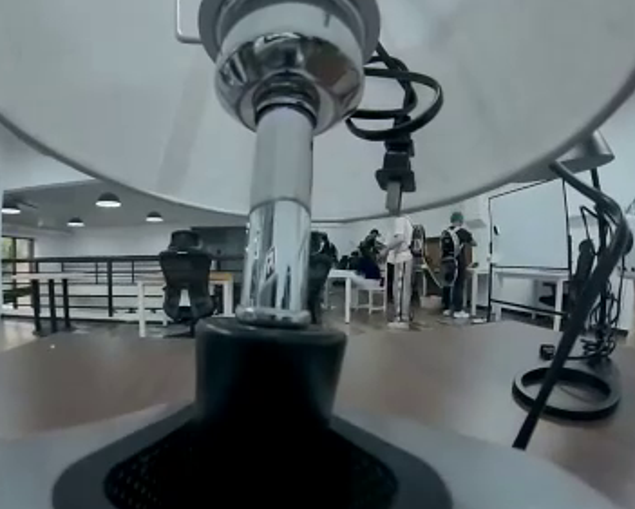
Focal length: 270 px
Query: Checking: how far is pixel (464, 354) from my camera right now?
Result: About 466 millimeters
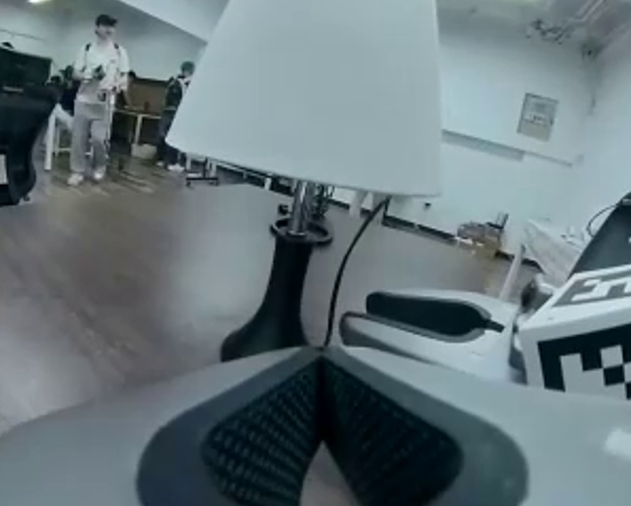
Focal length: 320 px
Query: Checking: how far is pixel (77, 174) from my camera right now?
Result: About 2793 millimeters
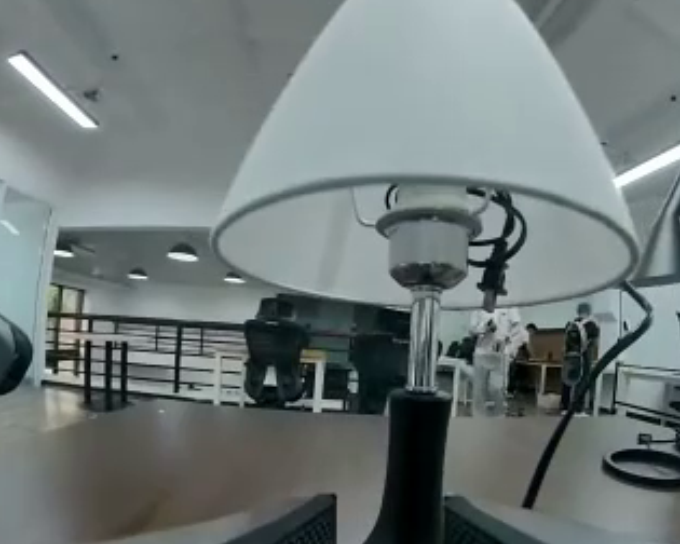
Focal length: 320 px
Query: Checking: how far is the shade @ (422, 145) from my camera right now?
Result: About 87 millimeters
